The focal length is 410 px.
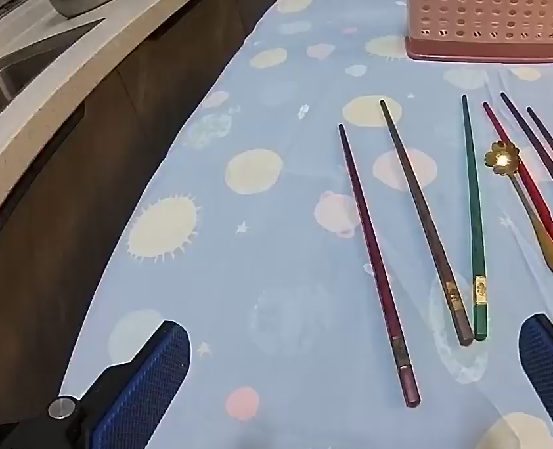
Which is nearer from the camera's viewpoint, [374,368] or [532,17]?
[374,368]

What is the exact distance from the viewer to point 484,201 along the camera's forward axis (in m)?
0.26

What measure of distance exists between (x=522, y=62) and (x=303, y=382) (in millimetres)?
401

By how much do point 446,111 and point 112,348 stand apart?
0.33 meters

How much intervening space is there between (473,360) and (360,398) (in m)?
0.06

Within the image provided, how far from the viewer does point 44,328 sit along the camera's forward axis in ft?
1.47

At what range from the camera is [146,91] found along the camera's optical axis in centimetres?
63.8

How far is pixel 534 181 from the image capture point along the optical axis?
256mm

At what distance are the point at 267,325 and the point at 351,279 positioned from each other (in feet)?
0.19

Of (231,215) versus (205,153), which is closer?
(231,215)

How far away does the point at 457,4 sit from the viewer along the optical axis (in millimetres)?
338

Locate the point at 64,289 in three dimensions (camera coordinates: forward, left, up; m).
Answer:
(0.487, 0.289, -0.088)

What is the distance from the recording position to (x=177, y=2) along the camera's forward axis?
0.66 m

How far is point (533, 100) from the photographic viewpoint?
315 millimetres

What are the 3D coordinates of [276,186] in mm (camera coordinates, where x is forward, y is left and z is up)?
(313, 0, 29)

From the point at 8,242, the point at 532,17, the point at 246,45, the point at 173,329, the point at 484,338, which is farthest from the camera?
the point at 246,45

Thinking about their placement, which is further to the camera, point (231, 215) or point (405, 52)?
point (405, 52)

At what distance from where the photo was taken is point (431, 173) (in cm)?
28.5

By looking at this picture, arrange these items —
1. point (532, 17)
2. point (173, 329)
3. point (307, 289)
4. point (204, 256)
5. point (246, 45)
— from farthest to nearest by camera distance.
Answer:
point (246, 45), point (532, 17), point (204, 256), point (307, 289), point (173, 329)

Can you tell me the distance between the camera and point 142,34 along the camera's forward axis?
1.900 feet

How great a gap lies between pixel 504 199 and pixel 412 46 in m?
0.23

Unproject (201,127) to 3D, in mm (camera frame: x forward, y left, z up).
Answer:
(392, 77, 95)

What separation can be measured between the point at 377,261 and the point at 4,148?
1.318 ft
